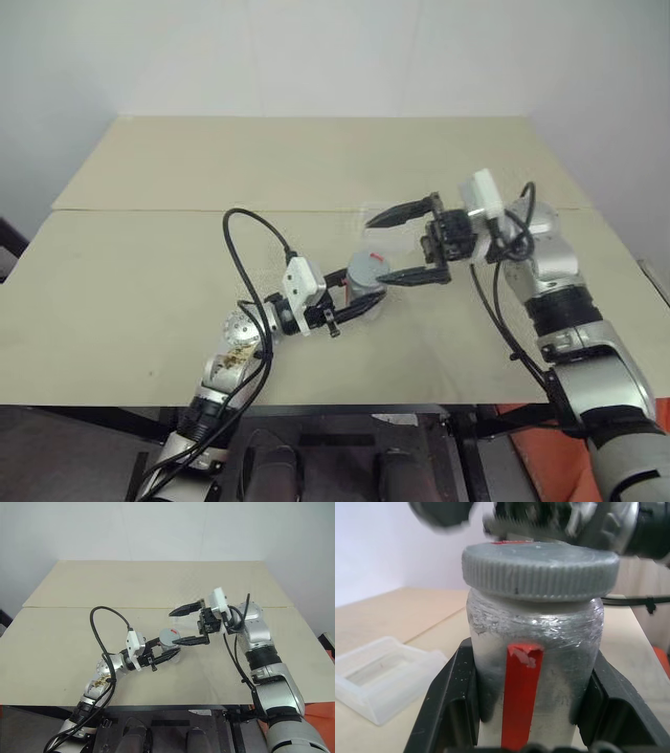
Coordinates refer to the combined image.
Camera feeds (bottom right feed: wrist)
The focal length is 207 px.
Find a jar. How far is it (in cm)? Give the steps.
Location: (531, 675)
Edge pixels: (473, 646), (599, 646)
Apparent size = 599 − 473 = 126 px
True size ≈ 3.9 cm
Distance from the camera = focal length × true size / apparent size = 207 × 3.9 / 126 = 6.4 cm
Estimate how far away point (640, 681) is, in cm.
24.0
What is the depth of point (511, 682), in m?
0.060
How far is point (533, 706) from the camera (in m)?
0.064
